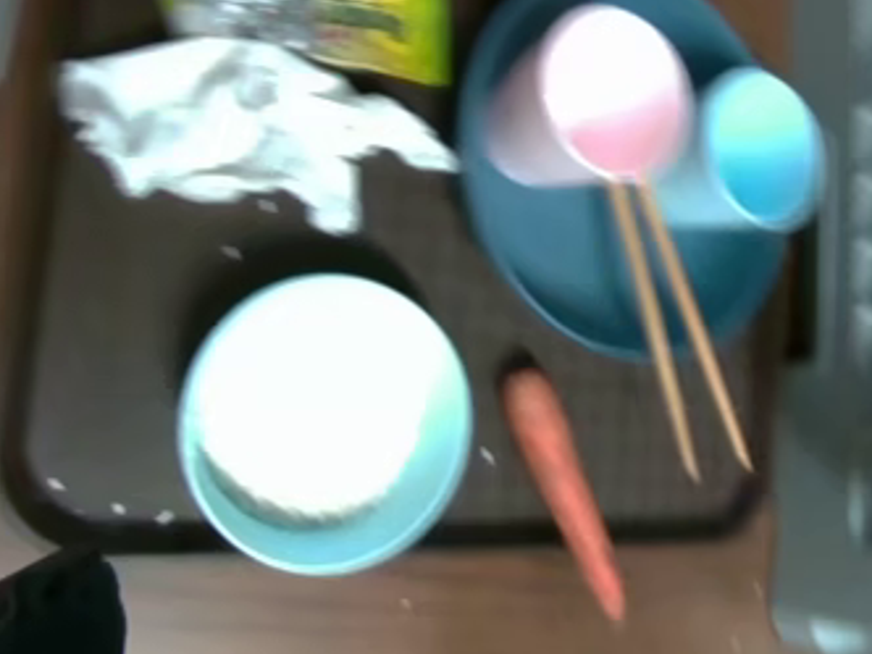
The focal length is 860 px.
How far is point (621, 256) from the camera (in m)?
0.478
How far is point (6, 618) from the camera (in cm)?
7.9
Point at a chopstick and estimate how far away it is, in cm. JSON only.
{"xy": [652, 308], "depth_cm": 43.0}
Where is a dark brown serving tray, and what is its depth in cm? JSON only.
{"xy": [145, 263], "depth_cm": 35.9}
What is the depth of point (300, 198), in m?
0.393
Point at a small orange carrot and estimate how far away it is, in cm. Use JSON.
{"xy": [537, 413], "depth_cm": 41.8}
